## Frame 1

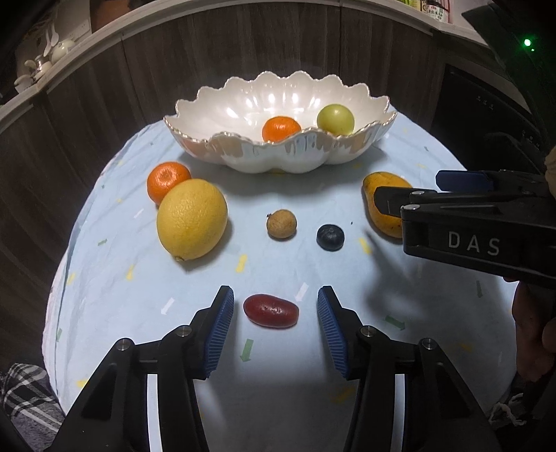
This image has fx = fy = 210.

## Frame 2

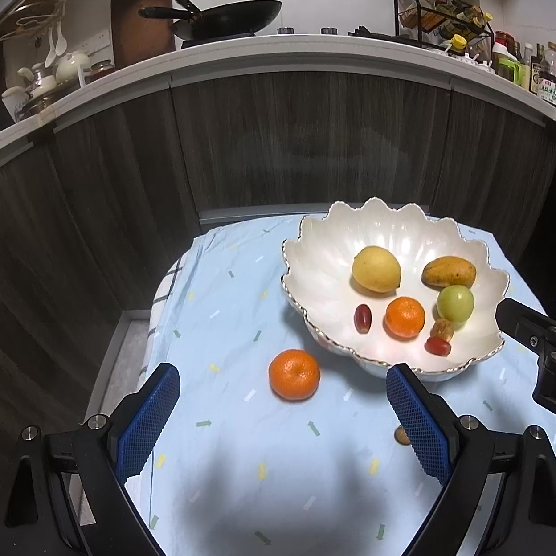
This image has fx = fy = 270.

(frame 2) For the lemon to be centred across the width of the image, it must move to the left.
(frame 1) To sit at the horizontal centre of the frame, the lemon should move right.
